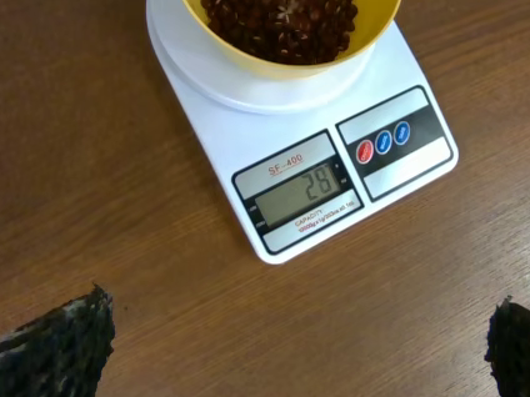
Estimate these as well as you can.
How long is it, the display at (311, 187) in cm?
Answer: About 5.1 cm
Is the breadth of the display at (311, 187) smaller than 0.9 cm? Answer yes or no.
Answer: No
